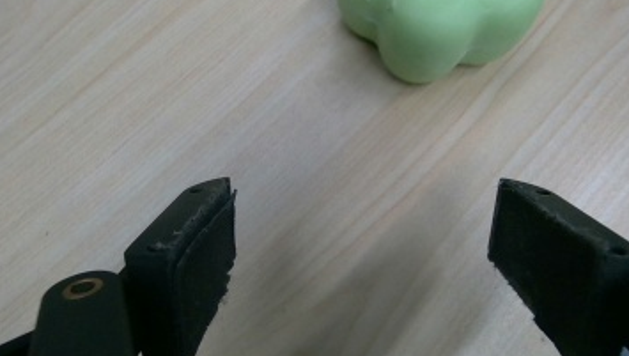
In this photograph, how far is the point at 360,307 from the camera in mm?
123

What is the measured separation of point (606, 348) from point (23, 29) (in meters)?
0.207

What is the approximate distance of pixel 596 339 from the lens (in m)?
0.066

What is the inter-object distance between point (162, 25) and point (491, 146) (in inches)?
5.22

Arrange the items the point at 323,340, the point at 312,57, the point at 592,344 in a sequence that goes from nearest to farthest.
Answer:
the point at 592,344 → the point at 323,340 → the point at 312,57

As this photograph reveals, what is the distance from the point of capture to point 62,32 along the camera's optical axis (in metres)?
0.153

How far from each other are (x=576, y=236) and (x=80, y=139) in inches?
6.02

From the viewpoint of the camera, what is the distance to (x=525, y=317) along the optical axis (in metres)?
0.120

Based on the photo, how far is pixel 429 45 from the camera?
113 millimetres

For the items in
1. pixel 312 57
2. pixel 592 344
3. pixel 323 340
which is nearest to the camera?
pixel 592 344

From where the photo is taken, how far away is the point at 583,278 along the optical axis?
2.60 inches

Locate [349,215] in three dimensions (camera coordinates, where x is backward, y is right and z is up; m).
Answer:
(-0.130, 0.012, -0.013)

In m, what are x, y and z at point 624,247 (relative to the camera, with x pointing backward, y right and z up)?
(-0.063, 0.053, -0.012)

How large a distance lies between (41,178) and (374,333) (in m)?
0.126

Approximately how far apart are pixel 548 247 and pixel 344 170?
7.2 cm

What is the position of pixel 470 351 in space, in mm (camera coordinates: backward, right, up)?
(-118, 49, -55)

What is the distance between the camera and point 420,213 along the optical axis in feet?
0.425

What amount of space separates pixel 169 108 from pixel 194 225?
0.082 metres

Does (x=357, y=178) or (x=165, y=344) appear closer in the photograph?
(x=165, y=344)

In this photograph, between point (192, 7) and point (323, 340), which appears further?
point (192, 7)

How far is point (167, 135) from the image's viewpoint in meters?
0.140

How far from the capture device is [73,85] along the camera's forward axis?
0.147m

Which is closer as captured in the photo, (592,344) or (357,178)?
(592,344)
